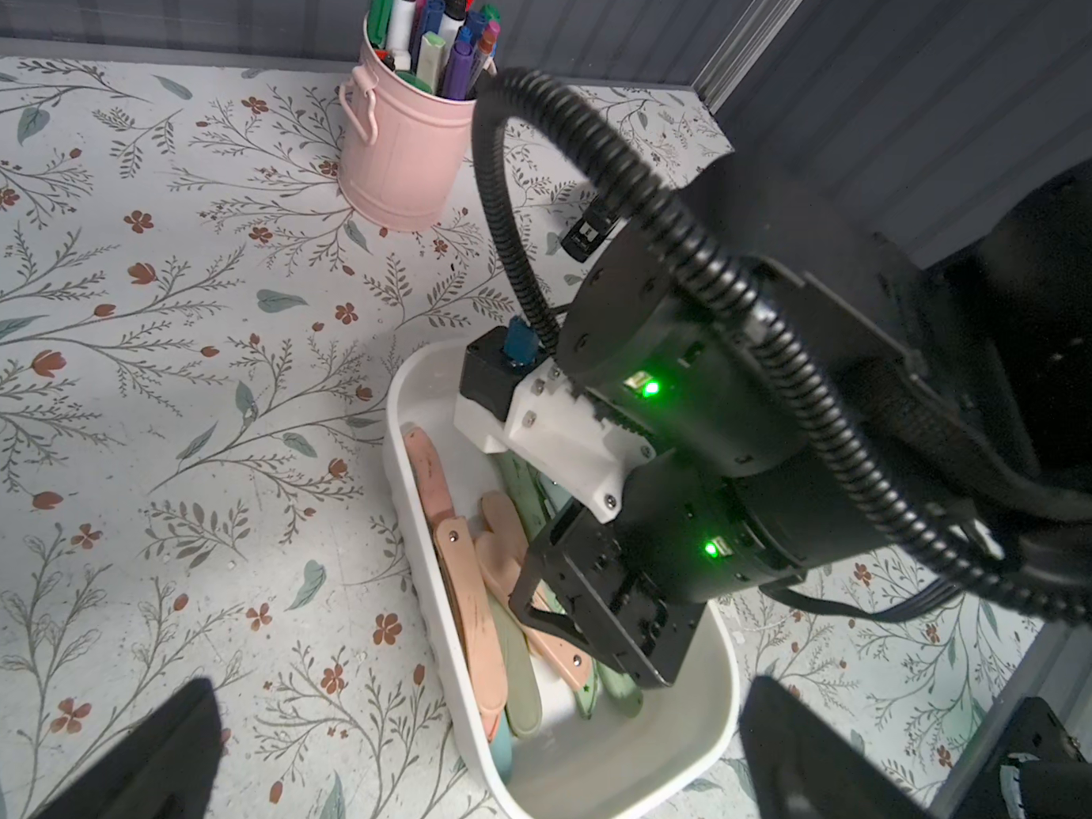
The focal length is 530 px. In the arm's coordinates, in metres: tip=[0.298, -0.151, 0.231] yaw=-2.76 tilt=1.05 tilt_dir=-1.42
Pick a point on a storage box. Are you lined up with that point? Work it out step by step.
Storage box: pixel (623, 757)
Spot straight below the gripper: (320, 729)
Gap right in the picture ≈ 0.160 m
Gap up in the picture ≈ -0.012 m
Picture right, in the arm's axes = (cos(yaw), sin(yaw)) = (cos(-2.76), sin(-2.76)) = (-0.928, -0.372)
Picture up, in the arm's axes = (-sin(yaw), cos(yaw)) = (0.372, -0.928)
Move = gap right × picture right + gap up × picture up = 0.160 × (-0.928, -0.372) + (-0.012) × (0.372, -0.928) = (-0.153, -0.048) m
Target = tip + move = (0.298, -0.151) + (-0.153, -0.048) = (0.145, -0.199) m
Distance to move = √((-0.153)² + (-0.048)²) = 0.160 m
Lined up (within 0.02 m)? 0.160 ≥ 0.02, so no
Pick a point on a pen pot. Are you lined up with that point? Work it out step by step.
Pen pot: pixel (405, 149)
Spot straight below the gripper: (320, 729)
Gap right in the picture ≈ -0.001 m
Gap up in the picture ≈ 0.326 m
Picture right, in the arm's axes = (cos(yaw), sin(yaw)) = (cos(-2.76), sin(-2.76)) = (-0.928, -0.372)
Picture up, in the arm's axes = (-sin(yaw), cos(yaw)) = (0.372, -0.928)
Move = gap right × picture right + gap up × picture up = -0.001 × (-0.928, -0.372) + 0.326 × (0.372, -0.928) = (0.122, -0.302) m
Target = tip + move = (0.298, -0.151) + (0.122, -0.302) = (0.420, -0.453) m
Distance to move = √(0.122² + (-0.302)²) = 0.326 m
Lined up (within 0.02 m)? 0.326 ≥ 0.02, so no
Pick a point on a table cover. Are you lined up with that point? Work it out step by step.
Table cover: pixel (47, 422)
Spot straight below the gripper: (320, 729)
Gap right in the picture ≈ -0.161 m
Gap up in the picture ≈ 0.130 m
Picture right, in the arm's axes = (cos(yaw), sin(yaw)) = (cos(-2.76), sin(-2.76)) = (-0.928, -0.372)
Picture up, in the arm's axes = (-sin(yaw), cos(yaw)) = (0.372, -0.928)
Move = gap right × picture right + gap up × picture up = -0.161 × (-0.928, -0.372) + 0.130 × (0.372, -0.928) = (0.198, -0.061) m
Target = tip + move = (0.298, -0.151) + (0.198, -0.061) = (0.496, -0.212) m
Distance to move = √(0.198² + (-0.061)²) = 0.207 m
Lined up (within 0.02 m)? 0.207 ≥ 0.02, so no
